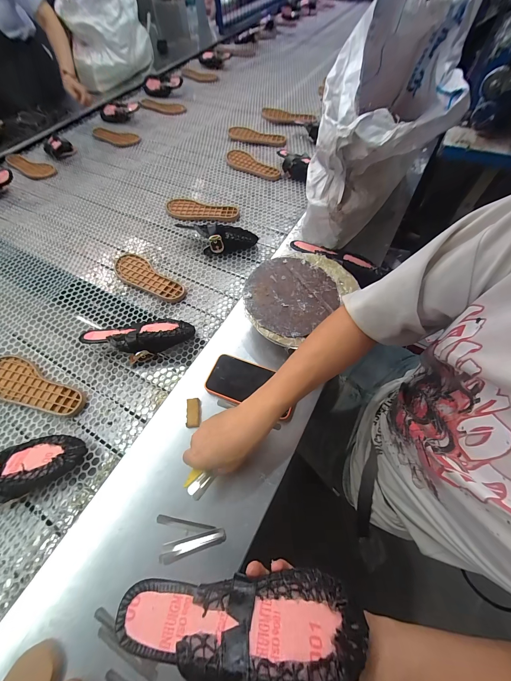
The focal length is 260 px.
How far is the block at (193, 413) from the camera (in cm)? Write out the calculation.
Edges: (194, 398), (193, 428)
Physical size parallel to the image plane ~ 5.4 cm
Size in the image = sqrt((194 - 193)**2 + (428 - 398)**2) = 30 px
Distance from the camera = focal length * physical size / size in the image = 260 * 5.4 / 30 = 46.8 cm
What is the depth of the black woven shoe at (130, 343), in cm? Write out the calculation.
Edges: (81, 342), (193, 326)
Physical size parallel to the image plane ~ 23.8 cm
Size in the image = sqrt((193 - 81)**2 + (342 - 326)**2) = 113 px
Distance from the camera = focal length * physical size / size in the image = 260 * 23.8 / 113 = 54.8 cm
